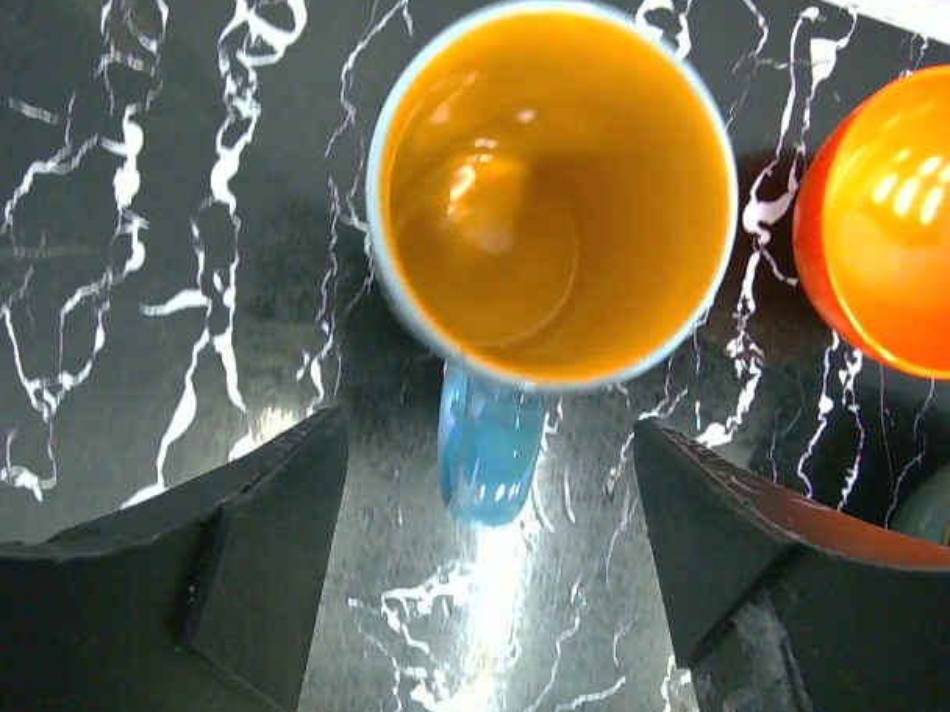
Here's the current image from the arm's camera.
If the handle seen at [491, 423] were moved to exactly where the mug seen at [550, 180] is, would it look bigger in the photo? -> no
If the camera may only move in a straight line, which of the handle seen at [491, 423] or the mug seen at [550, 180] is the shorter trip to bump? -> the handle
